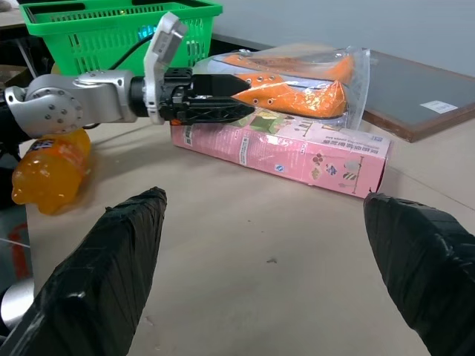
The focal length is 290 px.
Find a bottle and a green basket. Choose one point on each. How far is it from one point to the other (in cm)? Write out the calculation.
Bottle: at (48, 176), depth: about 30.0 cm
Green basket: at (87, 33), depth: about 56.0 cm
Difference across the image: about 29.2 cm
Depth difference = 56.0 - 30.0 = 26.0 cm
Total distance = sqrt(difference across the image^2 + depth difference^2) = sqrt(29.2^2 + 26.0^2) = 39.1 cm
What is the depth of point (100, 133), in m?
0.456
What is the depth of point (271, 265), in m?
0.247
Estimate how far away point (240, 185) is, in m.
0.339
